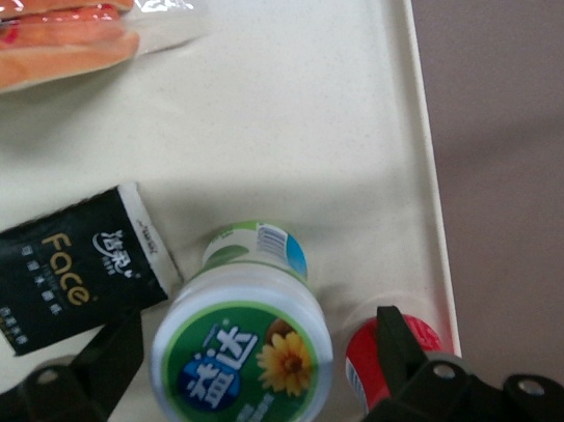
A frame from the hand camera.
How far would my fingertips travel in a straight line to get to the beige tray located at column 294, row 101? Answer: about 9.4 cm
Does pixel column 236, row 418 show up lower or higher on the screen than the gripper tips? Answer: lower
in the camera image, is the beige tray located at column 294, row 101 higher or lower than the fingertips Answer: higher
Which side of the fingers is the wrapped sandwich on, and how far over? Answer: 6.9 cm to the left
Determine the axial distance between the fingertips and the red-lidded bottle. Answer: about 1.9 cm
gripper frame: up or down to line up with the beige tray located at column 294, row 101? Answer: up
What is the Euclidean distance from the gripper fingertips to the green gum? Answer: about 4.2 cm
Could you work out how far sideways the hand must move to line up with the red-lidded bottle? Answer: 4.5 cm to the right
